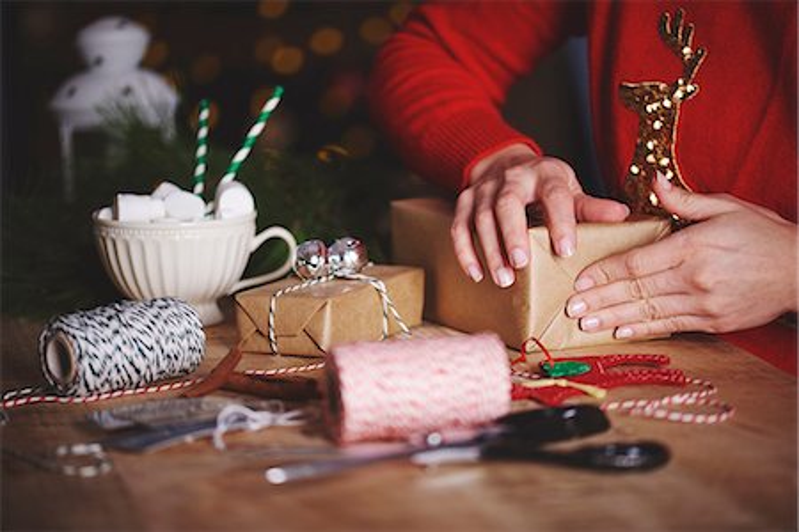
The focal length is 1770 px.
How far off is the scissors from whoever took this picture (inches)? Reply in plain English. That's 36.3 in.
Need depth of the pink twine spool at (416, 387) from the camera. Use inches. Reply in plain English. The pink twine spool at (416, 387) sits about 37.3 in away.
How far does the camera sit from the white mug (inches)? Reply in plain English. About 46.6 in.
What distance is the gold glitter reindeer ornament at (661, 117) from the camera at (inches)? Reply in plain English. Looks like 45.2 in.
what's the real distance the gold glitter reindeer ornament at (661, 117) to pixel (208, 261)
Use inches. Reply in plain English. Just about 12.4 in.
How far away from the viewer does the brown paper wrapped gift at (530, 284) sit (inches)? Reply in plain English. Looks like 44.0 in.
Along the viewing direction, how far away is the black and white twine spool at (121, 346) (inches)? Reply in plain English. The camera is 41.2 in from the black and white twine spool at (121, 346).
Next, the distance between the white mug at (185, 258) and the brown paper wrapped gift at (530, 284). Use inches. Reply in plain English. 9.2 in or so.
